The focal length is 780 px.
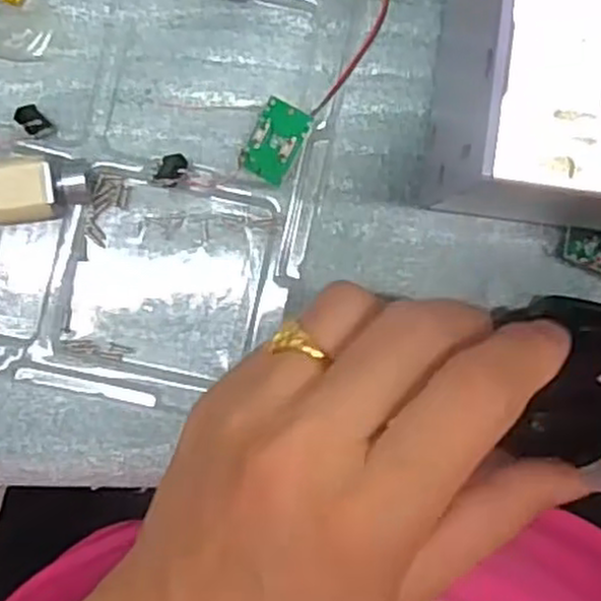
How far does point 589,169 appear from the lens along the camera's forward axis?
0.192 metres

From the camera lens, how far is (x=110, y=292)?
26.4 cm

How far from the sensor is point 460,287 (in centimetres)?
27.3

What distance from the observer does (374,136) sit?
0.884ft

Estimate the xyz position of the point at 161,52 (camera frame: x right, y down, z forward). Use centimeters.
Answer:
(-4.7, -8.5, 26.1)

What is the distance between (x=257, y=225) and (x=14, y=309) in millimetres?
86

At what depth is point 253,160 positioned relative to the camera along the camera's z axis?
0.256m

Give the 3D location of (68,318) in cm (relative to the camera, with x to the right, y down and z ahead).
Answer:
(-7.8, 0.6, 26.3)

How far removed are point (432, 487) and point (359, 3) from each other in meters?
0.166

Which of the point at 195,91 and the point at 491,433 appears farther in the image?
the point at 195,91

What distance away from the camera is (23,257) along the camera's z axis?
26.0 centimetres

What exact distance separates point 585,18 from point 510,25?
0.062 feet

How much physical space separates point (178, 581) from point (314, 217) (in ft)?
0.409

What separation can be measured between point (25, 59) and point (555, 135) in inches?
6.90

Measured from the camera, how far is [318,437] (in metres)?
0.190

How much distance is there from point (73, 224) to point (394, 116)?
0.115 meters

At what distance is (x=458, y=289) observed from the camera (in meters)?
0.273

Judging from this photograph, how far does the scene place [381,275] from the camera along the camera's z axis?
0.891ft

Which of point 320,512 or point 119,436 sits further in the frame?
point 119,436

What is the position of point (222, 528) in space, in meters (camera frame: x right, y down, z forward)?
(-0.019, 0.055, 0.195)
